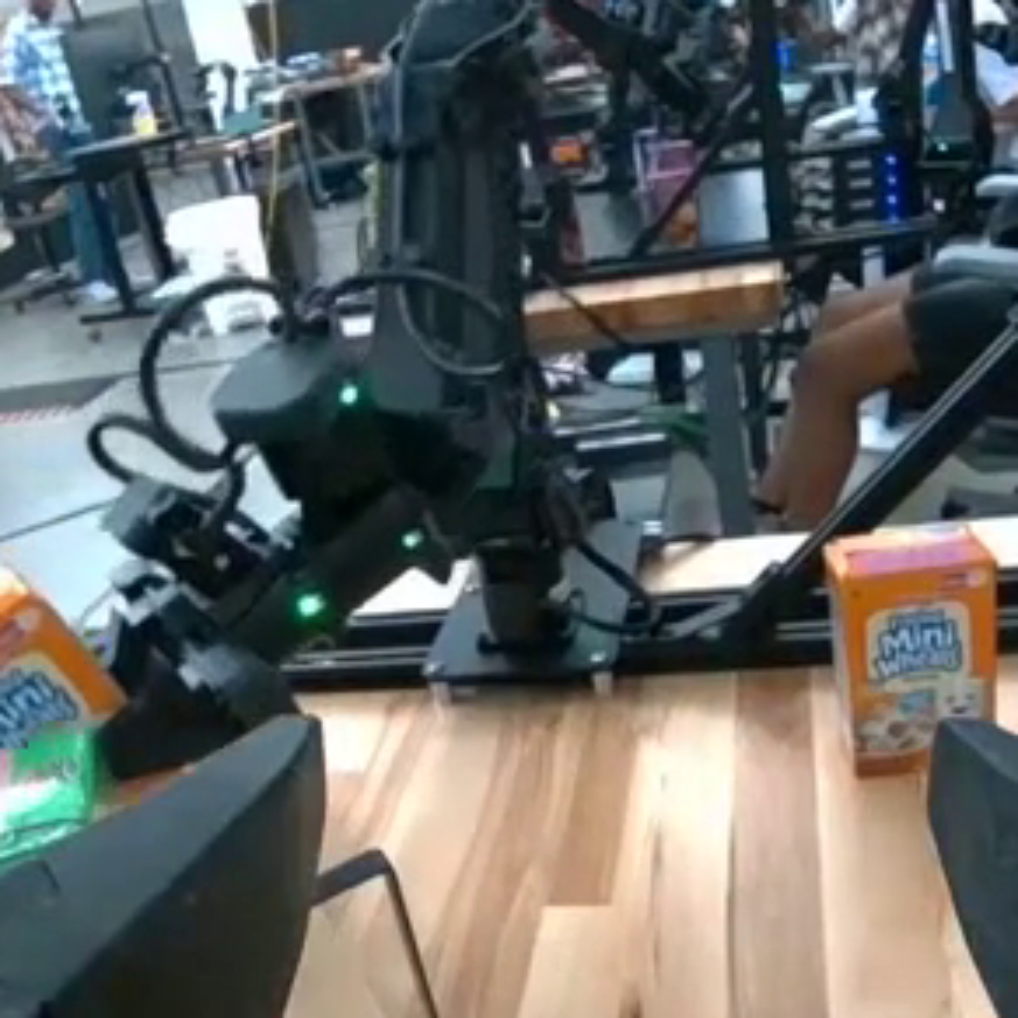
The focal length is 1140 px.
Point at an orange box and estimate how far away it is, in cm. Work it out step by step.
Location: (907, 571)
Edges: (838, 657), (995, 644)
Apparent size = sqrt((995 - 838)^2 + (657 - 644)^2) = 158 px
True size: about 7.7 cm
Distance from the camera = focal length * true size / apparent size = 1140 * 7.7 / 158 = 55.6 cm
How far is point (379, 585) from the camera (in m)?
0.56
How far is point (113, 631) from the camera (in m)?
0.52
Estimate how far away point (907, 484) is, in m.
0.65
